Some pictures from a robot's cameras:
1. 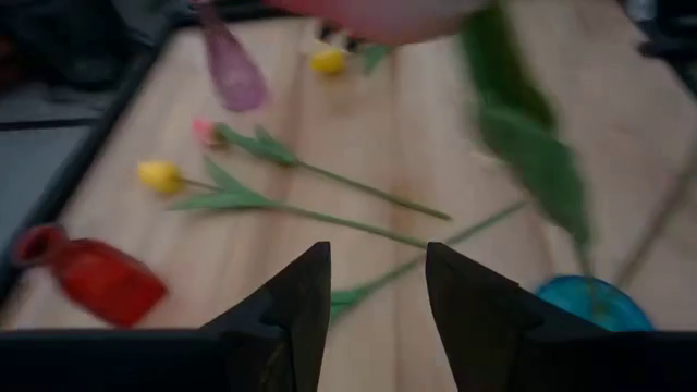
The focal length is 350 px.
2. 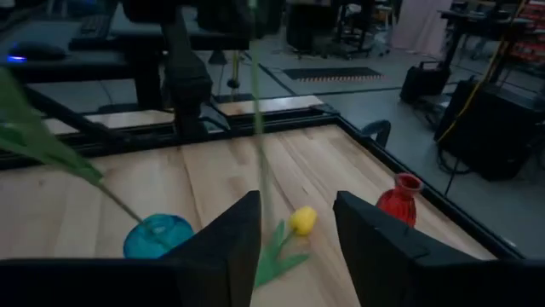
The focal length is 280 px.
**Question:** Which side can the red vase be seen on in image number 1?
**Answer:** Left

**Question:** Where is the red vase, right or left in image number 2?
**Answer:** Right

